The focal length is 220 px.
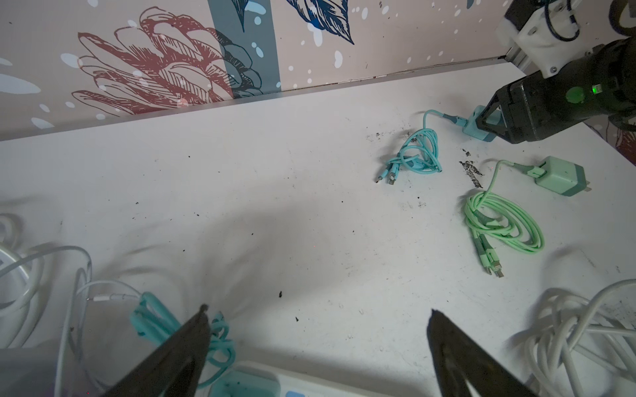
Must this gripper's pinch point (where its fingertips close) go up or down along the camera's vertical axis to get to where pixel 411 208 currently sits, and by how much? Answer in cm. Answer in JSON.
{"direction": "up", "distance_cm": 3.2}

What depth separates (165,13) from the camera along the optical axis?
0.962 ft

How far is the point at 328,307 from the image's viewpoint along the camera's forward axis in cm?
22.9

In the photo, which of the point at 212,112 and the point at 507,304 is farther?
the point at 212,112

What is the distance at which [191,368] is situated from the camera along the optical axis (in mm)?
83

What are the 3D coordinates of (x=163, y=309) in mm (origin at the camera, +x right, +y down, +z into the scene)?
(-79, 56, 116)

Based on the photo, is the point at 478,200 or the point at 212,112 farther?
the point at 212,112

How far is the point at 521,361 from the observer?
21.8cm

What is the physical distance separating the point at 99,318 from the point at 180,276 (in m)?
0.07

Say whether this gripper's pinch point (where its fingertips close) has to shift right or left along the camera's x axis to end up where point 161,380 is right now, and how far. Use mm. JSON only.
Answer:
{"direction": "left", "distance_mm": 47}

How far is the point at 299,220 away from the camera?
0.902 ft

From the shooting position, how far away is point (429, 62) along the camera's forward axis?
1.602ft

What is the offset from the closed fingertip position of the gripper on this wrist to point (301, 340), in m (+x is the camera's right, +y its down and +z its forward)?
(-0.014, 0.080, 0.118)

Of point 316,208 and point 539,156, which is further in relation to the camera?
point 539,156

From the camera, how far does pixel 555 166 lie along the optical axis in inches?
12.40

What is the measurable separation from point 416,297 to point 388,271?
0.04m

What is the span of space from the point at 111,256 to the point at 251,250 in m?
0.15

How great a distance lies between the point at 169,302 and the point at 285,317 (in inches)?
4.57

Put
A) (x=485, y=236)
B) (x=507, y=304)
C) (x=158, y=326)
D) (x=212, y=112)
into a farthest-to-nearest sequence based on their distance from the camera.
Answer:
(x=212, y=112) > (x=485, y=236) > (x=507, y=304) > (x=158, y=326)

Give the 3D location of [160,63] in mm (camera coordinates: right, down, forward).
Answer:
(-232, -183, 331)

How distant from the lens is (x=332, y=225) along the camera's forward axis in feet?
0.90

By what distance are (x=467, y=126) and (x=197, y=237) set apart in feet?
1.39

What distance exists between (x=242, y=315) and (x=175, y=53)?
353mm

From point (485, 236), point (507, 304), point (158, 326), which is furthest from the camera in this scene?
point (485, 236)

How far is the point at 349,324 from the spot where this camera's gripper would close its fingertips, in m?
0.15

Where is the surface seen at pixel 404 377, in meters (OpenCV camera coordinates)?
(0.081, 0.158, 0.204)

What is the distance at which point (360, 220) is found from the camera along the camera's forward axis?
0.28 m
